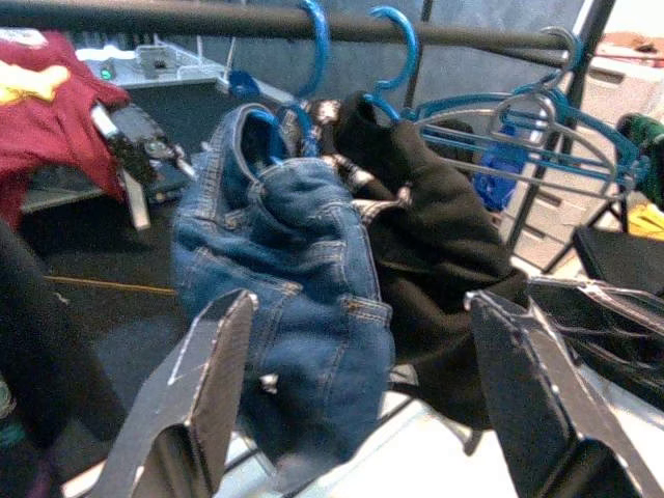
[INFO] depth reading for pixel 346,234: 10.5 in
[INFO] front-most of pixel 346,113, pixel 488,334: pixel 488,334
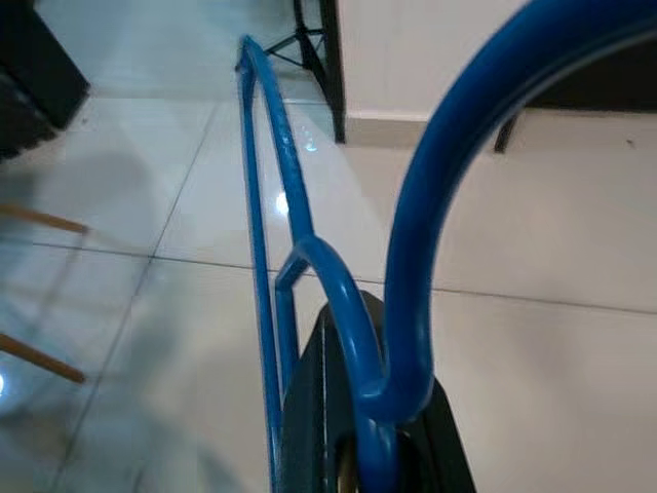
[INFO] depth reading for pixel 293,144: 4.3 in
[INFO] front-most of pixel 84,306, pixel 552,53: pixel 552,53
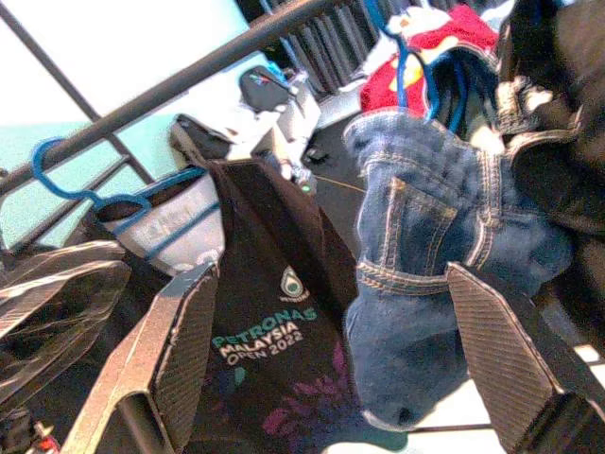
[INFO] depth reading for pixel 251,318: 19.1 in
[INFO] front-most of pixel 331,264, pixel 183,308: pixel 183,308
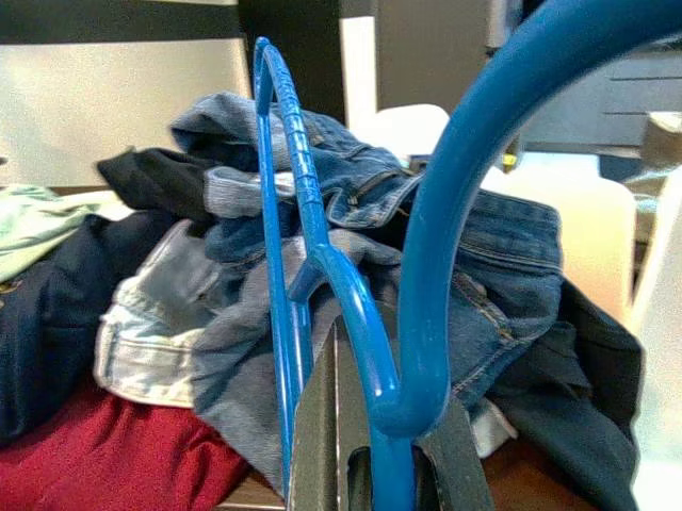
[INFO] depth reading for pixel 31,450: 10.6 in
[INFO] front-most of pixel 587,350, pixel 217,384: pixel 217,384
